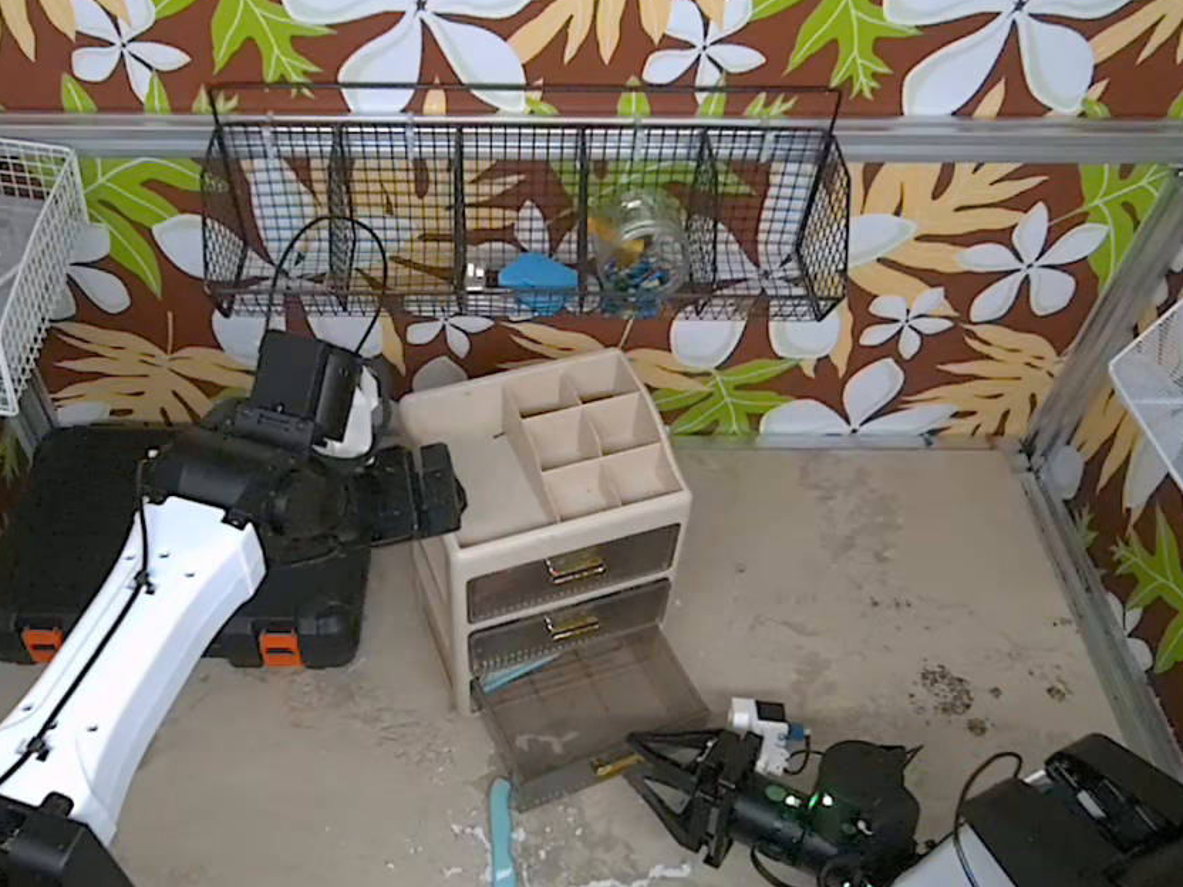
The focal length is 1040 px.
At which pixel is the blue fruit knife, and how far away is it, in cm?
(504, 839), 92.0 cm
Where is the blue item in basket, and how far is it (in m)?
(538, 279), 0.969 m
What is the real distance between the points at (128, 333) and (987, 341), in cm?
95.8
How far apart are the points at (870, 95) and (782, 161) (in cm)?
9.3
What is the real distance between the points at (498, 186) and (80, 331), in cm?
50.0
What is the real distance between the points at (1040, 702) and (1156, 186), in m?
0.516
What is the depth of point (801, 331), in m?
1.154
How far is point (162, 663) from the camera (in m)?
0.506
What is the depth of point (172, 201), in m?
1.020
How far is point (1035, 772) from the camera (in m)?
0.590
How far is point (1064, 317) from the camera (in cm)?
113.1
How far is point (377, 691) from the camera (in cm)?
102.7
